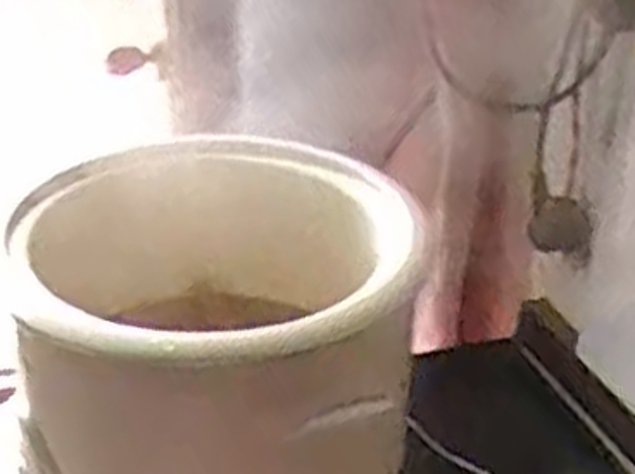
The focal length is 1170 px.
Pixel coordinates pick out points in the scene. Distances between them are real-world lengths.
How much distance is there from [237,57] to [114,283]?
546 mm

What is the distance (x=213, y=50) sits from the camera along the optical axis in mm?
1278

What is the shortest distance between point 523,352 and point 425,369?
0.295ft

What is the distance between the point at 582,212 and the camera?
0.997 meters

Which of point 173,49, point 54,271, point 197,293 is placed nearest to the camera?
point 54,271

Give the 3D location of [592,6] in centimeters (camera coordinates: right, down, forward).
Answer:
(21.3, -17.9, 91.8)

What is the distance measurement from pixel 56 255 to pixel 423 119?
0.452 meters

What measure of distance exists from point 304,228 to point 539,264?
306 mm

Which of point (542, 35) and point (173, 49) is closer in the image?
point (542, 35)

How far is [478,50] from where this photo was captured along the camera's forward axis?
1.069 meters

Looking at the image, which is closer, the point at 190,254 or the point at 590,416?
the point at 190,254

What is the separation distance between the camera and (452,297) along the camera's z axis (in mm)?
1181

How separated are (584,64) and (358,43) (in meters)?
0.563

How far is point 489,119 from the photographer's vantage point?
3.586 ft

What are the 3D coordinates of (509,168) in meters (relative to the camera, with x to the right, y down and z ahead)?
(0.178, -0.064, 1.091)

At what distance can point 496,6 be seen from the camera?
1.034 m

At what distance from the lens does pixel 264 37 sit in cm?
136.3

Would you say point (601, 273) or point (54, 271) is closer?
point (54, 271)

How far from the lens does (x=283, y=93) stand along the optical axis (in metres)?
1.422

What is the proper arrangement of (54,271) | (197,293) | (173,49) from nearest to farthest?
(54,271) < (197,293) < (173,49)

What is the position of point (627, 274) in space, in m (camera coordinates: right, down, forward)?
(0.257, 0.032, 0.977)

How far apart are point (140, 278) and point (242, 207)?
0.298 feet

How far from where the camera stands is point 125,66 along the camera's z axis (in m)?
1.141
